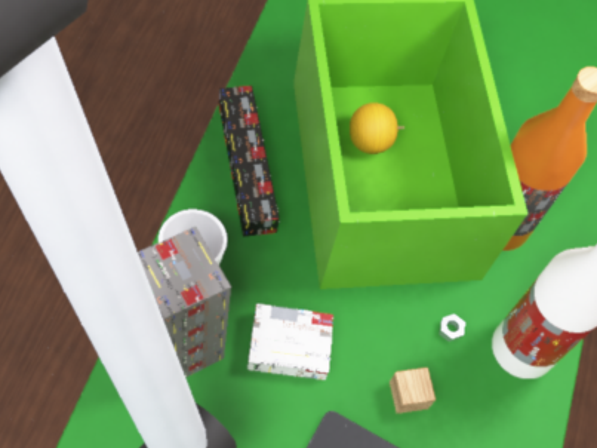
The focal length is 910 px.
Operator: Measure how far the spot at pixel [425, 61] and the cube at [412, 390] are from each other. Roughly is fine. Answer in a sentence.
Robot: The direct distance between the spot at pixel [425, 61] and the cube at [412, 390] works out to 44cm.
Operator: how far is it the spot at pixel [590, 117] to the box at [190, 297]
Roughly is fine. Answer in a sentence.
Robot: The box at [190, 297] lies at a distance from the spot at pixel [590, 117] of about 67cm.
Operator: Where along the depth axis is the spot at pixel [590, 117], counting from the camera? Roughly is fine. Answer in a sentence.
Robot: Seen from the camera, the spot at pixel [590, 117] lies at a depth of 124cm.
